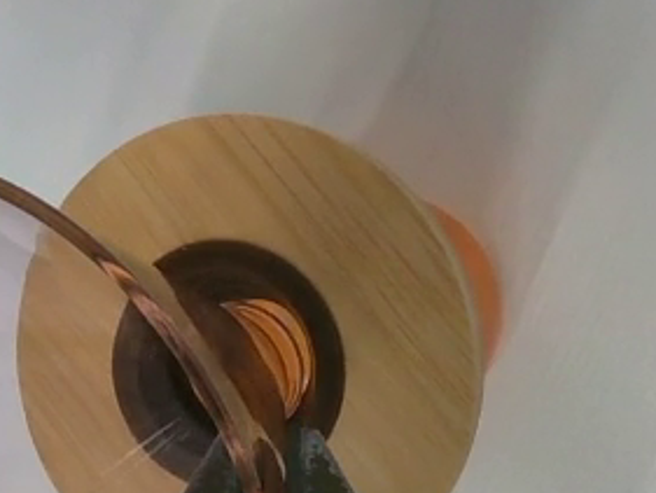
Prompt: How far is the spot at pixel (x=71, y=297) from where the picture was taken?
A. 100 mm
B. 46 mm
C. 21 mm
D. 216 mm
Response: D

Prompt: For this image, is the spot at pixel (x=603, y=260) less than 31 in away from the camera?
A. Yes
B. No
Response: A

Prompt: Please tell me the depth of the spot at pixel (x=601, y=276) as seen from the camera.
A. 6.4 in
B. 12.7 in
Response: B

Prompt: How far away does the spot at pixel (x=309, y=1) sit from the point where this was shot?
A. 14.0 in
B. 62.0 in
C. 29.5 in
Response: A

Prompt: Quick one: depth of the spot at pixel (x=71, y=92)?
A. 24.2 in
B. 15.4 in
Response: B

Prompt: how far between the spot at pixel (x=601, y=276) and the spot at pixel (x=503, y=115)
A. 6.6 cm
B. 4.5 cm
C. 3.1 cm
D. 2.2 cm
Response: A

